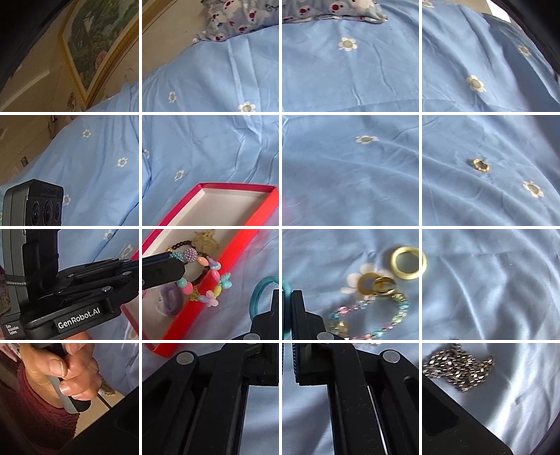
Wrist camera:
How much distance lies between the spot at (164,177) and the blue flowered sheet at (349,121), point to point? 66.2 cm
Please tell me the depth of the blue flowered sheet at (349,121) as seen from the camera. 41.4 cm
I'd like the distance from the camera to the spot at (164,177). 69.6 cm
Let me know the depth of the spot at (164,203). 55.7 cm
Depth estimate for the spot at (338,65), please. 38.8 cm
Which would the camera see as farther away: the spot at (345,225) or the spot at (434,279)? the spot at (345,225)
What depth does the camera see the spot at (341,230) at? 25.1 cm
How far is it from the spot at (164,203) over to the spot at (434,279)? 64.6 cm
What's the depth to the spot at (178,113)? 58.1 cm
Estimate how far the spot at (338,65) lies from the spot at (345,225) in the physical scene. 43.6 cm
